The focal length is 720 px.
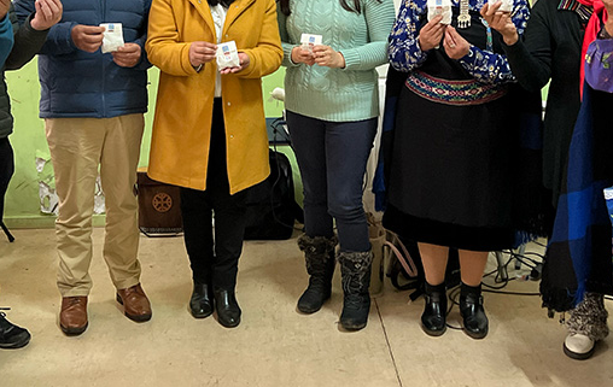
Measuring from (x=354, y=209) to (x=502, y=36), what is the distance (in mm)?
924

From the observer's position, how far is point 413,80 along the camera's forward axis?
281 cm

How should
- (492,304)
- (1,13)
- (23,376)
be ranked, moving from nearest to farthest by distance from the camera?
1. (1,13)
2. (23,376)
3. (492,304)

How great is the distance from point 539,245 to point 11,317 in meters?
2.72

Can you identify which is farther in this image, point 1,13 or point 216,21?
point 216,21

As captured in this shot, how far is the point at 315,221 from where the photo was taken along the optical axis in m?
3.15

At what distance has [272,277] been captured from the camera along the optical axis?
3673mm

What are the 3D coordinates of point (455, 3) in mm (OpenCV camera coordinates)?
(556, -712, 2678)

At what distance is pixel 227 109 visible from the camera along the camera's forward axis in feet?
9.35

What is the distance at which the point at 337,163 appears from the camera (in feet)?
9.69

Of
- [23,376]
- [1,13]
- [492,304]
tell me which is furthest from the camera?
[492,304]

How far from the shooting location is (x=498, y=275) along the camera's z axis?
3590 mm

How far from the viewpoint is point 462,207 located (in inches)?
110

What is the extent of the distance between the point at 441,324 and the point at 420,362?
10.7 inches

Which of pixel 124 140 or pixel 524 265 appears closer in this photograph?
pixel 124 140

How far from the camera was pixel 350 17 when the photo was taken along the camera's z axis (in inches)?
113

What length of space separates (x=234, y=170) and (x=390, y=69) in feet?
2.48

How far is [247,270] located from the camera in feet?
12.4

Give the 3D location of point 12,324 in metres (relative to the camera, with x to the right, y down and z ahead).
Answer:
(-1.23, 0.55, 3.04)

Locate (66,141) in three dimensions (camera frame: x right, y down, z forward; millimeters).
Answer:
(-952, -207, 2854)

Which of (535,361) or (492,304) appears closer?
(535,361)

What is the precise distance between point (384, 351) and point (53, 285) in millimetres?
1701

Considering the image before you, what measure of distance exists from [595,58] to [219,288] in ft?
5.82
